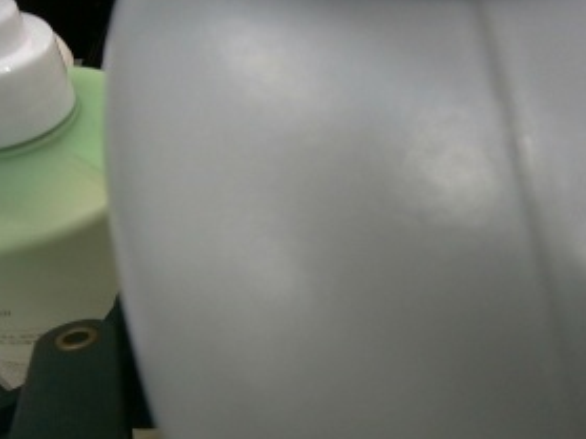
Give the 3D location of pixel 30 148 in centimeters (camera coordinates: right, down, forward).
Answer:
(-6.3, -1.7, 10.9)

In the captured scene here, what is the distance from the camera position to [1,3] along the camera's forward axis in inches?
3.94

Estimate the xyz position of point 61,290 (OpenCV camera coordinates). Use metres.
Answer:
(-0.053, 0.016, 0.105)

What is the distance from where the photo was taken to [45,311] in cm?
11.3

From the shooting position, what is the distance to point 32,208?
10.4 cm

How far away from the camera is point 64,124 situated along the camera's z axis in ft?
0.374

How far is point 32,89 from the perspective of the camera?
104 millimetres

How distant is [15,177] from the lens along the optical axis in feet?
0.351

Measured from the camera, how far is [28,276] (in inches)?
4.22

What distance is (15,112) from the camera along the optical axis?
0.340ft

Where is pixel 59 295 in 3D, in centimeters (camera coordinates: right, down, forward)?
(-5.3, 1.7, 10.4)

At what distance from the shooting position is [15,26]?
100 mm
